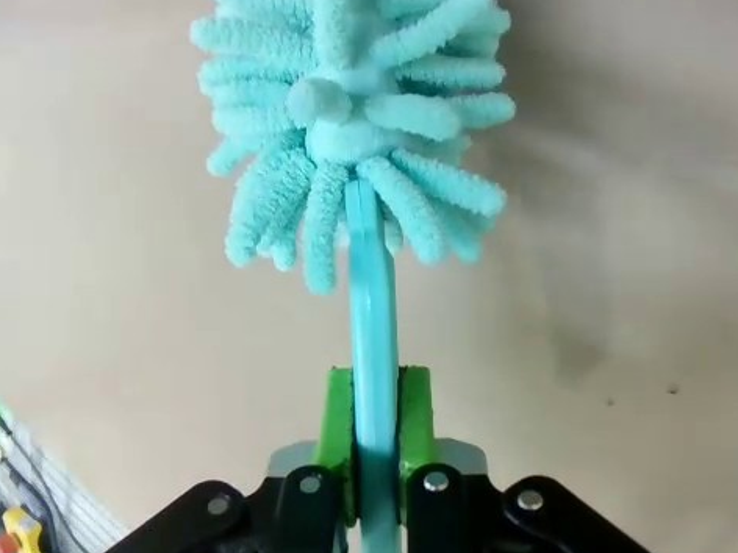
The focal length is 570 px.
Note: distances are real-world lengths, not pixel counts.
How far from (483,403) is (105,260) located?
0.24 metres

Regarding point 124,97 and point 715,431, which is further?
point 124,97

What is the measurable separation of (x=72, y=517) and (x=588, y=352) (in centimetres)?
78.5

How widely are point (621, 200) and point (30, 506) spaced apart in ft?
3.08

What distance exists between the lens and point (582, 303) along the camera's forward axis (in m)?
0.21

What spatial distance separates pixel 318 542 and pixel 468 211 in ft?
0.23

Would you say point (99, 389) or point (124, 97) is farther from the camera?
point (99, 389)

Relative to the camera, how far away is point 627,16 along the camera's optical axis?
17.6cm

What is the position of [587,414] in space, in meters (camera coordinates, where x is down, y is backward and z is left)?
(0.057, -0.214, -0.089)

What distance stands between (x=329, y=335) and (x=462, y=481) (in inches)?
6.42

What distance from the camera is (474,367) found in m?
0.23

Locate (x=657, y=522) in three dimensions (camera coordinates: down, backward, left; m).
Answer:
(0.109, -0.209, -0.126)

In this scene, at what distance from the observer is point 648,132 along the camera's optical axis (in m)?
0.18

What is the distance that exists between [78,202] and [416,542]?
12.48 inches

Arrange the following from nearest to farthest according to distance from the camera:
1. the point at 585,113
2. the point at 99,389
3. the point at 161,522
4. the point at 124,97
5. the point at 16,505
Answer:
the point at 161,522
the point at 585,113
the point at 124,97
the point at 99,389
the point at 16,505

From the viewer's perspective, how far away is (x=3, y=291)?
391mm

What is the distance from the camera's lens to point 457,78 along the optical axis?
109 mm

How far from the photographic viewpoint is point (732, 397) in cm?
18.7

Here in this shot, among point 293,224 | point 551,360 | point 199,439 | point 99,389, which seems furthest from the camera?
point 99,389

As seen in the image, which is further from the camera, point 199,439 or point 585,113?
point 199,439

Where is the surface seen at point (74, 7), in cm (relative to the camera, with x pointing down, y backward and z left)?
(-17.0, -29.6, 18.8)

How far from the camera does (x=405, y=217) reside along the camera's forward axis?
108 millimetres

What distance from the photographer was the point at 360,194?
0.360 ft
